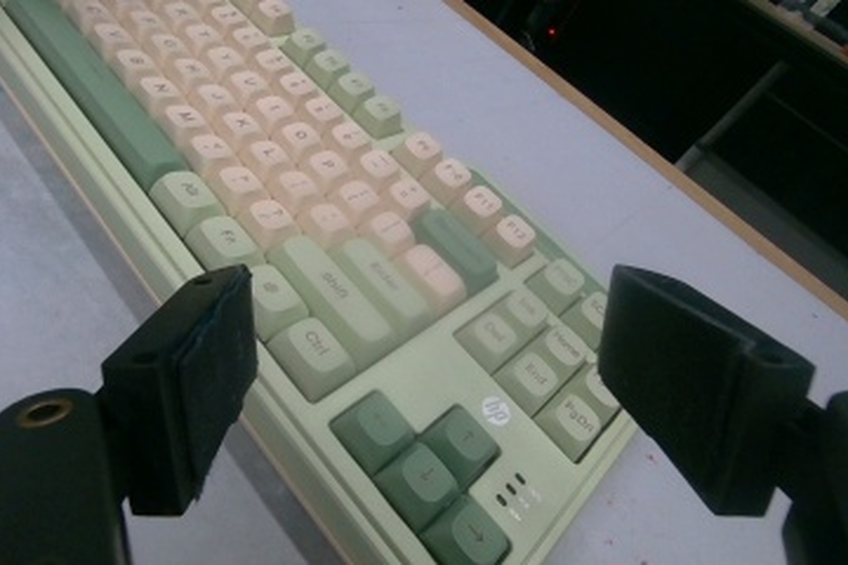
3 centimetres of clearance, enough for the Ctrl key at pixel [307, 349]? Yes or no?
Yes
